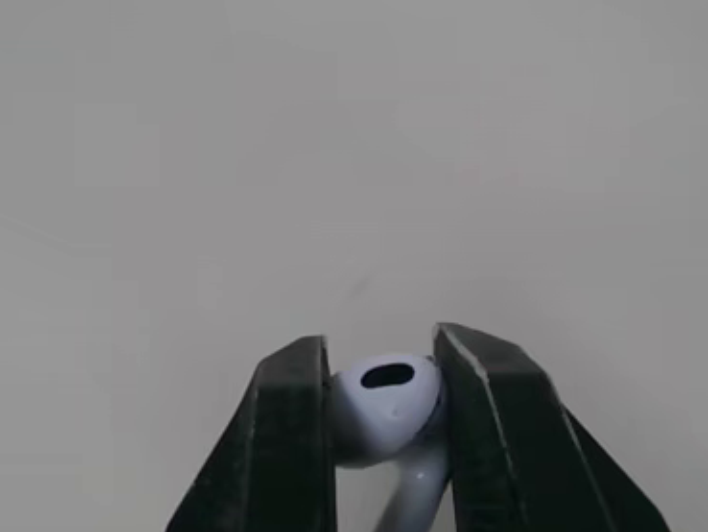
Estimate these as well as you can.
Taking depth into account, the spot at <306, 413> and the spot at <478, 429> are 0.7 in apart.
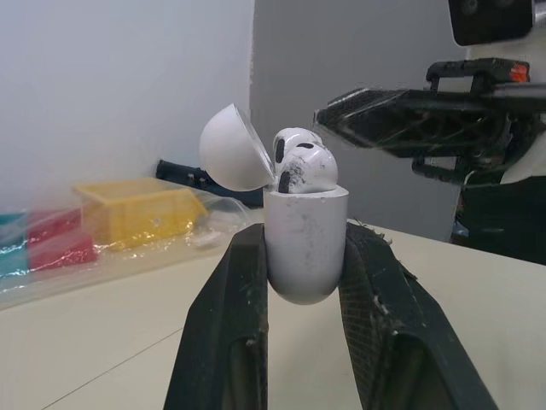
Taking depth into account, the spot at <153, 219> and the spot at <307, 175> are 19.0 in apart.
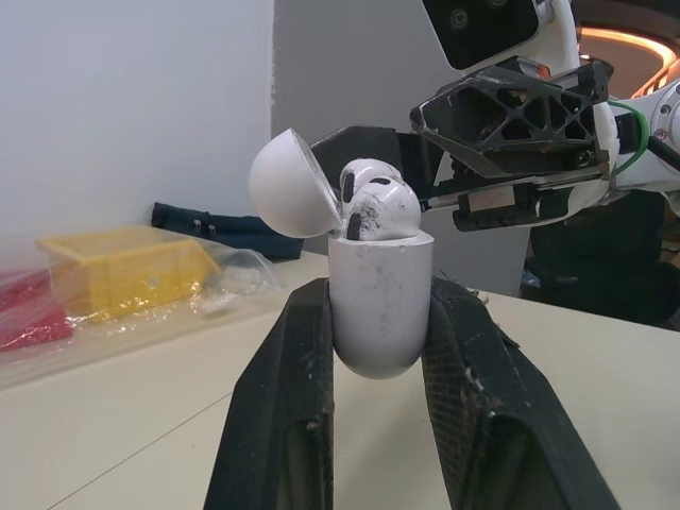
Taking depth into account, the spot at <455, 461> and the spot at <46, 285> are 20.2 in apart.
